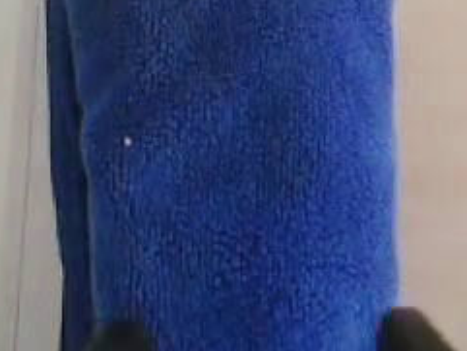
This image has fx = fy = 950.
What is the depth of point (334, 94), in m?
0.19
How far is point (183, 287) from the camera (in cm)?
17.6
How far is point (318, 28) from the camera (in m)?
0.19
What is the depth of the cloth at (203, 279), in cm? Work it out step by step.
Physical size ≈ 6.8 cm
Endpoints: (66, 282), (395, 275)
Size in the image = √((395 − 66)² + (282 − 275)²) = 329 px
Distance from the camera = focal length × physical size / size in the image = 950 × 6.8 / 329 = 19.6 cm
